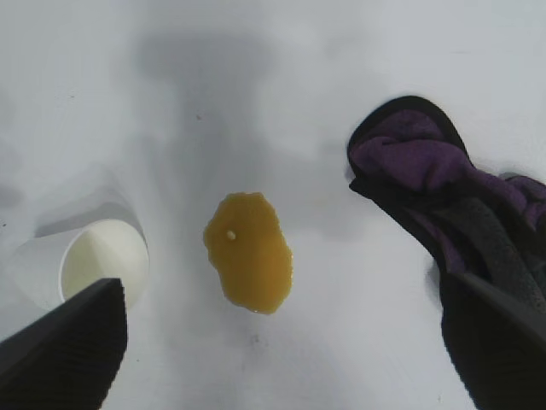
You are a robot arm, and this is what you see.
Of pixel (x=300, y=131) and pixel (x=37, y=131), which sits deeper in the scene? pixel (x=37, y=131)
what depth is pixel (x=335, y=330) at 10.7 in
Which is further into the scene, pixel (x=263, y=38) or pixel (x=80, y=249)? pixel (x=80, y=249)
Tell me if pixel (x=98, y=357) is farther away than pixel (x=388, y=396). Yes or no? no
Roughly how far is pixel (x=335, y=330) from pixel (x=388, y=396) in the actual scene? 1.9 in
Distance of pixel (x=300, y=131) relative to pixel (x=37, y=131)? 8.6 in
